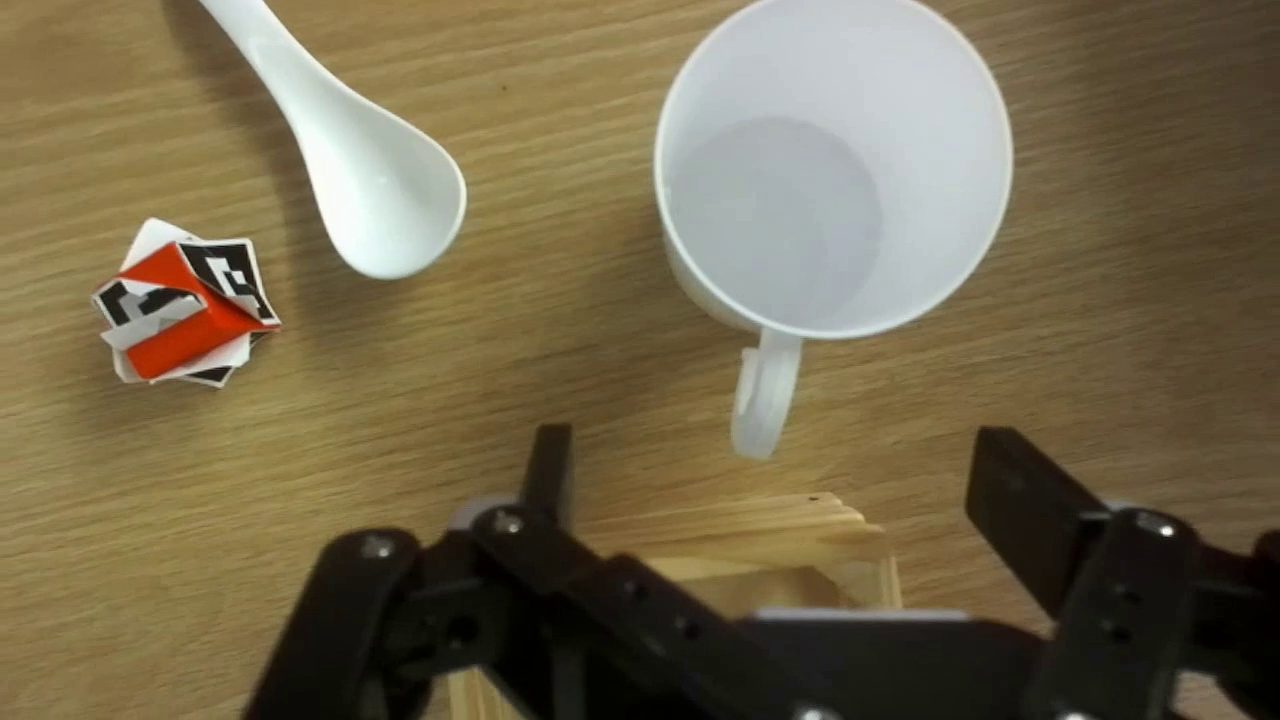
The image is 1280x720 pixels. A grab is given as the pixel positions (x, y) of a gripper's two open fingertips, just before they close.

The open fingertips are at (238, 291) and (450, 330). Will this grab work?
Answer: No

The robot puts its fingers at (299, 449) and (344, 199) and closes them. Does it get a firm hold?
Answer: No

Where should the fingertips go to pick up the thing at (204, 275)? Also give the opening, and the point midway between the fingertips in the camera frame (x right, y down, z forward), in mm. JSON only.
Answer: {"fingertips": [[214, 419], [224, 192]], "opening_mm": 67, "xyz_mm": [-124, -17, 216]}

